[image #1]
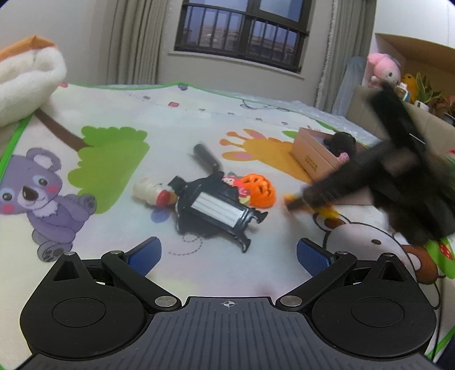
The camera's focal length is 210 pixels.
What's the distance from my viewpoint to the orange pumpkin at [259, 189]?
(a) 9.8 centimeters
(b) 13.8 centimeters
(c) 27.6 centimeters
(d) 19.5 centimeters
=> (c)
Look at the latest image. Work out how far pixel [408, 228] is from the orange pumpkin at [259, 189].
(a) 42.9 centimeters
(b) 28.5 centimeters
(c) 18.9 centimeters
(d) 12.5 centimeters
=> (c)
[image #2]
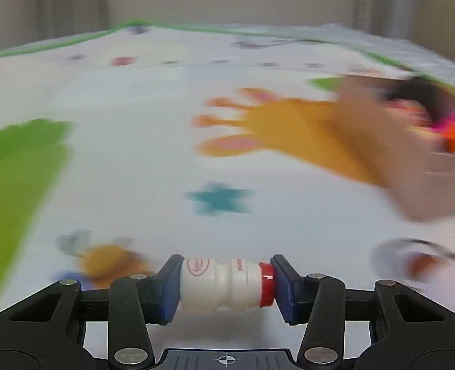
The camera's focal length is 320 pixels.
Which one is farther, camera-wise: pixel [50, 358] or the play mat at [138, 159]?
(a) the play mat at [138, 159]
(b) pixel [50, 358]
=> (a)
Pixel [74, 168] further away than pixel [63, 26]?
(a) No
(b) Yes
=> (a)
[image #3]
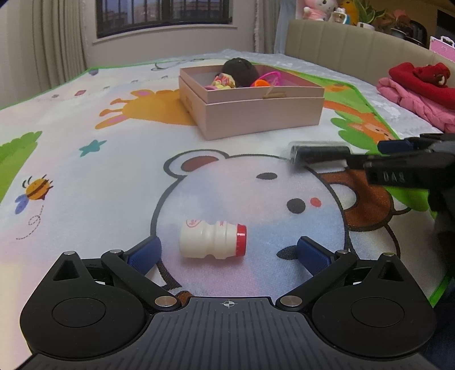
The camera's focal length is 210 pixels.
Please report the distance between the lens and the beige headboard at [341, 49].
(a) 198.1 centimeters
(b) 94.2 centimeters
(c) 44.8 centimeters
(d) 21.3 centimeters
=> (b)
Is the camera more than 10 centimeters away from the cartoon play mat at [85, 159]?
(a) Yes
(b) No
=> (a)
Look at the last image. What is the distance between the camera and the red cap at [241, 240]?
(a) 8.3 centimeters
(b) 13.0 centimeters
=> (b)
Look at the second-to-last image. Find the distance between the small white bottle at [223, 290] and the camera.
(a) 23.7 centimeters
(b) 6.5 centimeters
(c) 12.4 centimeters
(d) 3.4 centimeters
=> (c)
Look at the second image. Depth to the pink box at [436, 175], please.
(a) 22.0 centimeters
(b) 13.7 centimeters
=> (a)
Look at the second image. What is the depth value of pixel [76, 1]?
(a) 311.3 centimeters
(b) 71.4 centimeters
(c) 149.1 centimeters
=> (c)
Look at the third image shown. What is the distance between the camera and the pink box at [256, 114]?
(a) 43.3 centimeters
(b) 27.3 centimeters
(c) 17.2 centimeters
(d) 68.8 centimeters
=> (b)
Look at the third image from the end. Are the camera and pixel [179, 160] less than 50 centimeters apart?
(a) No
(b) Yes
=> (b)
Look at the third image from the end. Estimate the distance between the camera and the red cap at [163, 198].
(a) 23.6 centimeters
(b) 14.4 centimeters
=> (a)
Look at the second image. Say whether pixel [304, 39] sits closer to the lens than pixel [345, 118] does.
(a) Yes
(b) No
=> (b)
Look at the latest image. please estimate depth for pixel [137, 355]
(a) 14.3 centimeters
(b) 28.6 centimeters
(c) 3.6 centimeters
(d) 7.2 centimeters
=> (c)
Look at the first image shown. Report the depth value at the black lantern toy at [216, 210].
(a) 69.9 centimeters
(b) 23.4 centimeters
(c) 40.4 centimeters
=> (b)
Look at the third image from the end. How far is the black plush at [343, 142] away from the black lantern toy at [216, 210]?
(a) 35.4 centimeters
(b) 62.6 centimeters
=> (a)
